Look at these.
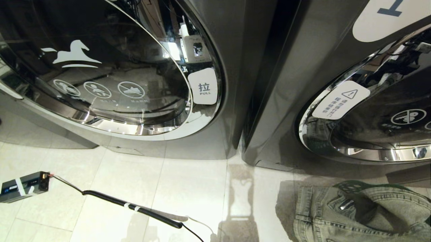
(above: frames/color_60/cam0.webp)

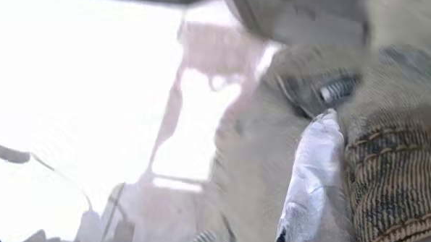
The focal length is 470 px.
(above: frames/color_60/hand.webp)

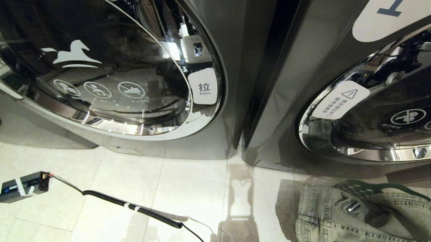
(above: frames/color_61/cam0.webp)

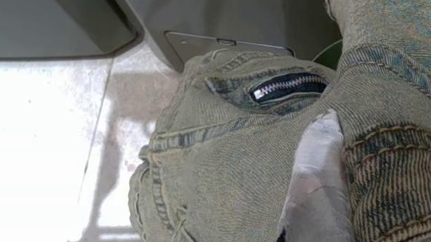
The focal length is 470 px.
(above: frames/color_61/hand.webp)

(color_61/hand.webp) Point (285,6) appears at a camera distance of 19 inches.
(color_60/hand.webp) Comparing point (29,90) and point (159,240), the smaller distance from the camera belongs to point (159,240).
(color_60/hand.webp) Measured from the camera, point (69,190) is 29 inches away.
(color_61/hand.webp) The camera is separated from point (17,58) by 31 inches.
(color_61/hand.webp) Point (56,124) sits 30 inches from the camera.
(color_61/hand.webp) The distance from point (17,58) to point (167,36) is 11 inches.
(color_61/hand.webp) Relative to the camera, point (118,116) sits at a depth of 29 inches.
